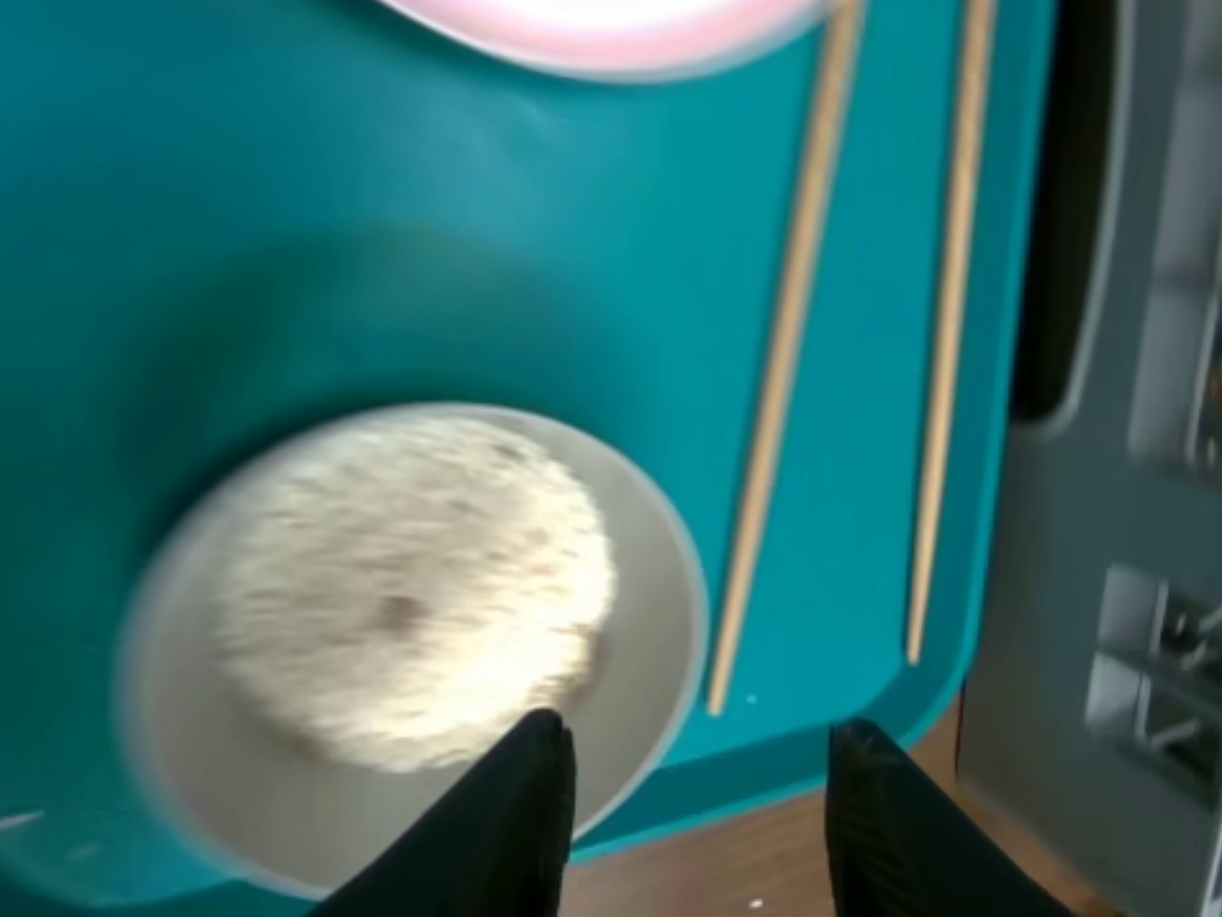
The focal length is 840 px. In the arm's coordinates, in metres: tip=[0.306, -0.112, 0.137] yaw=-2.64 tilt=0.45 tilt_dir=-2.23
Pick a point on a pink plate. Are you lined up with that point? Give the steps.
Pink plate: at (602, 34)
Where the gripper would land: (488, 454)
Offset right in the image ≈ 0.029 m
Offset up in the image ≈ 0.098 m
Image right, in the arm's axes = (cos(yaw), sin(yaw)) = (cos(-2.64), sin(-2.64)) = (-0.877, -0.481)
Image up, in the arm's axes = (-sin(yaw), cos(yaw)) = (0.481, -0.877)
Move = offset right × image right + offset up × image up = 0.029 × (-0.877, -0.481) + 0.098 × (0.481, -0.877) = (0.022, -0.100) m
Target = tip + move = (0.306, -0.112) + (0.022, -0.100) = (0.328, -0.212) m
Distance to move = √(0.022² + (-0.100)²) = 0.102 m
Lined up (within 0.02 m)? 0.102 ≥ 0.02, so no
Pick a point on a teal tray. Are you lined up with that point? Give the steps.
Teal tray: at (258, 219)
Where the gripper would land: (488, 454)
Offset right in the image ≈ -0.046 m
Offset up in the image ≈ 0.057 m
Image right, in the arm's axes = (cos(yaw), sin(yaw)) = (cos(-2.64), sin(-2.64)) = (-0.877, -0.481)
Image up, in the arm's axes = (-sin(yaw), cos(yaw)) = (0.481, -0.877)
Move = offset right × image right + offset up × image up = -0.046 × (-0.877, -0.481) + 0.057 × (0.481, -0.877) = (0.068, -0.028) m
Target = tip + move = (0.306, -0.112) + (0.068, -0.028) = (0.374, -0.140) m
Distance to move = √(0.068² + (-0.028)²) = 0.074 m
Lined up (within 0.02 m)? 0.074 ≥ 0.02, so no
